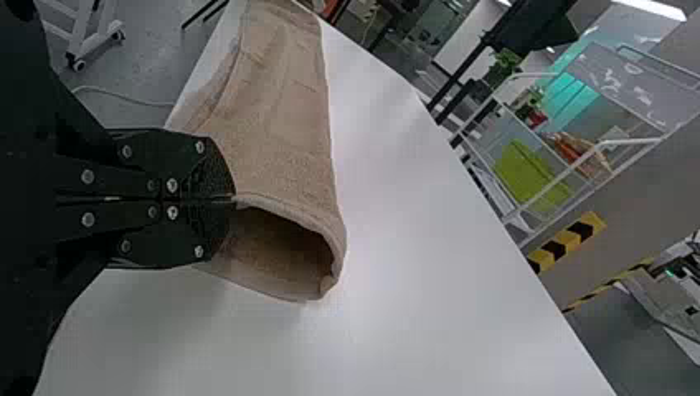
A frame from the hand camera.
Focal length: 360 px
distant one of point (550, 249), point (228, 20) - Point (550, 249)
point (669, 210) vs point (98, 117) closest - Point (98, 117)
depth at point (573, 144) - 1.60 m
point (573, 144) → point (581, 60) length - 0.68 m
